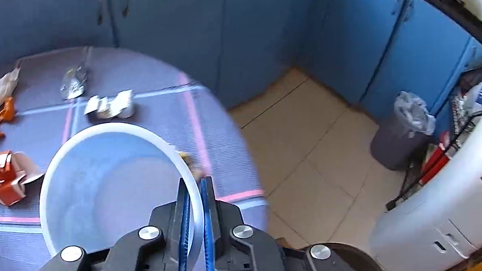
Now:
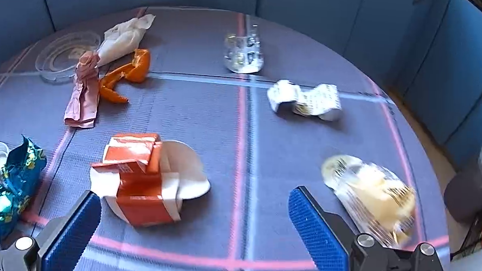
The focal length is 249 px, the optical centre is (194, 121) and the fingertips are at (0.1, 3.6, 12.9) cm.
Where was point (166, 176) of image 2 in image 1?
[18, 173]
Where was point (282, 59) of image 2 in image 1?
[105, 79]
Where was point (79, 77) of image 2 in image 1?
out of view
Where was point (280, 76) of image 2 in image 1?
[96, 93]
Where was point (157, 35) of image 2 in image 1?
[25, 82]
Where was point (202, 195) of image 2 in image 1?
[35, 180]
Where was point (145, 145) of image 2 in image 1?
[3, 157]
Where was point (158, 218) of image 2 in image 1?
[15, 198]
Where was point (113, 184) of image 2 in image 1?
out of view
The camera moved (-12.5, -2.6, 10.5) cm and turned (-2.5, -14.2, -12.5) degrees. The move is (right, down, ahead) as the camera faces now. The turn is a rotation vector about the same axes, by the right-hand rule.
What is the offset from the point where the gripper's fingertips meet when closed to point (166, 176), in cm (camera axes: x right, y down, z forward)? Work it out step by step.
In image 1: (18, 173)
Lens distortion: too large to triangulate
Estimated depth: about 16.1 cm
Right of the camera = (x - centre x) * depth / focal length = (166 - 194) * 16.1 / 249 = -1.8 cm
Down from the camera = (y - centre y) * depth / focal length = (176 - 121) * 16.1 / 249 = 3.6 cm
From the fingertips = (right, down, depth) - fingertips = (-1.8, 3.6, 16.1) - (0.1, 3.6, 12.9) = (-1.9, 0.0, 3.2) cm
If I closed now, would that point be between the fingertips? no
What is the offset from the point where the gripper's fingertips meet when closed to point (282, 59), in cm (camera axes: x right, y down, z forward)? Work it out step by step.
In image 1: (105, 79)
Lens distortion: too large to triangulate
Estimated depth: about 26.5 cm
Right of the camera: about 10.0 cm
Down from the camera: about -7.1 cm
From the fingertips = (right, down, depth) - fingertips = (10.0, -7.1, 26.5) - (0.1, 3.6, 12.9) = (9.9, -10.7, 13.6) cm
If I closed now, would that point be between the fingertips? no
